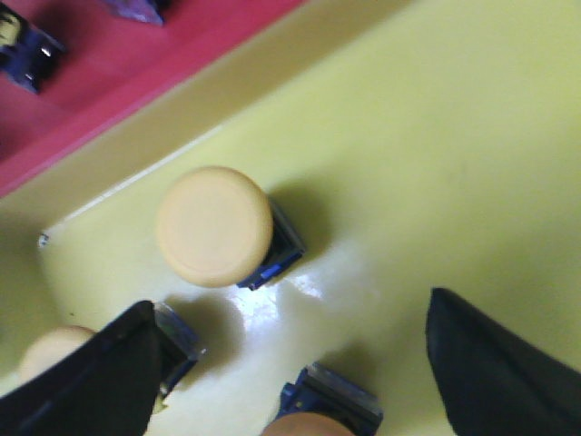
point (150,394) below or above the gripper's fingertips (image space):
below
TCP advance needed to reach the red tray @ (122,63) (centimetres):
15
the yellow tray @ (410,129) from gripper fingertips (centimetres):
13
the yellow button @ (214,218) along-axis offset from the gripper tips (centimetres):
3
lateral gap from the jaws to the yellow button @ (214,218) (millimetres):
left: 27
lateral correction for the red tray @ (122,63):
left
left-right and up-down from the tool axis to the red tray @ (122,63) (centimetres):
left: 9, up: 6
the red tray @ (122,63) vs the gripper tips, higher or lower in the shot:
higher
